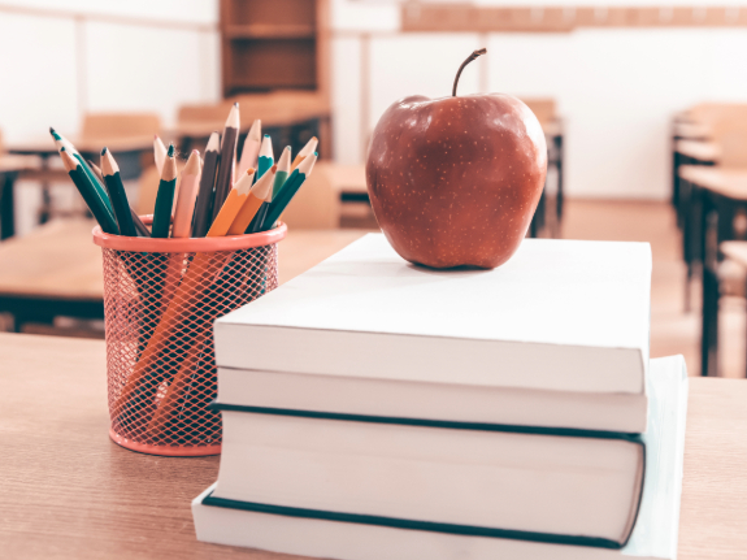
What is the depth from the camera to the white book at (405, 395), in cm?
40.4
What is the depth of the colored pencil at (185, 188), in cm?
54.2
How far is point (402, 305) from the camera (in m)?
0.41
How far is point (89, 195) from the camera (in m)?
0.54
